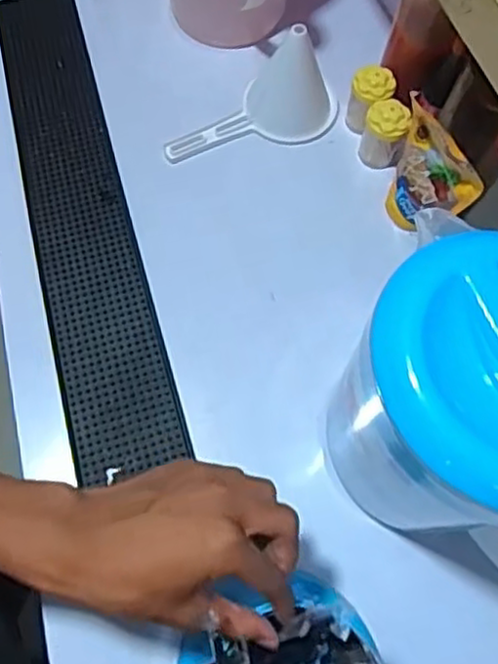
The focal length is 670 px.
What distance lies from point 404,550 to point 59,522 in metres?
0.305

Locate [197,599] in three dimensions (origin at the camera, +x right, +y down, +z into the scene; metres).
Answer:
(-0.030, 0.140, 0.414)

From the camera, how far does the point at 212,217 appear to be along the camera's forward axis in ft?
2.292

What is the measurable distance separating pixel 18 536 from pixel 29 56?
1.795ft

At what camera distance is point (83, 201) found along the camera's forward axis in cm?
68.6

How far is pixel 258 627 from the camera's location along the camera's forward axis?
435 millimetres

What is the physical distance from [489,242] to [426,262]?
38 mm

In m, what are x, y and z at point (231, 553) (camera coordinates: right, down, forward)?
(-0.011, 0.111, 0.396)

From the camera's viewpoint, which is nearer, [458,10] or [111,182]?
[458,10]

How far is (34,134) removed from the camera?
2.306ft

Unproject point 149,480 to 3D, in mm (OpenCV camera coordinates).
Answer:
(-60, 82, 424)

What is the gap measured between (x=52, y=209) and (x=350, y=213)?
31.2 centimetres

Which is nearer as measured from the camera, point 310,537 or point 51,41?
point 310,537

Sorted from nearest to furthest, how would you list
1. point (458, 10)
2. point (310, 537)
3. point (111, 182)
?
1. point (458, 10)
2. point (310, 537)
3. point (111, 182)

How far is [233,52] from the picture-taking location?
0.749 m

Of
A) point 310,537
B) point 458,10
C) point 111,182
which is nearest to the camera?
point 458,10

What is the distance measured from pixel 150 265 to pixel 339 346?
0.202 meters

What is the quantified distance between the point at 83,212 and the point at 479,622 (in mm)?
491

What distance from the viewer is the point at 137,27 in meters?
0.777

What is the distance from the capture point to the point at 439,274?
397 millimetres

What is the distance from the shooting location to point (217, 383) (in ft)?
2.114

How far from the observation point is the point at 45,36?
0.720 m
